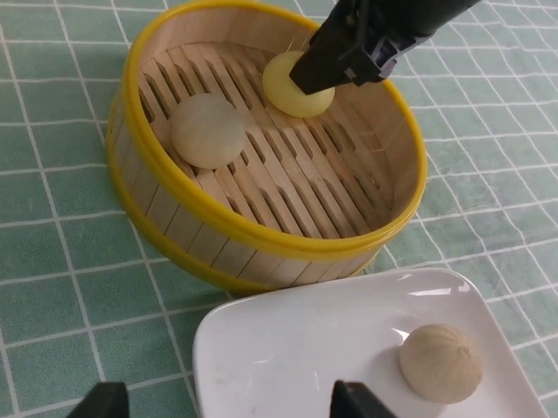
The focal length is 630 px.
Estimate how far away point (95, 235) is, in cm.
41.2
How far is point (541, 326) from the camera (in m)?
0.51
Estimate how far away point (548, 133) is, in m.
0.67
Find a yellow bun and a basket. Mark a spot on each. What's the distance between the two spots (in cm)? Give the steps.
Yellow bun: at (298, 104), depth ≈ 47.9 cm
Basket: at (282, 220), depth ≈ 43.6 cm
Gap in the image plane ≈ 9.2 cm
Depth gap = 47.9 − 43.6 = 4.3 cm
Straight-line distance = √(gap in the image plane² + depth gap²) = √(9.2² + 4.3²) = 10.2 cm
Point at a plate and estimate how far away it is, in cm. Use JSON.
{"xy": [292, 339], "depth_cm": 41.1}
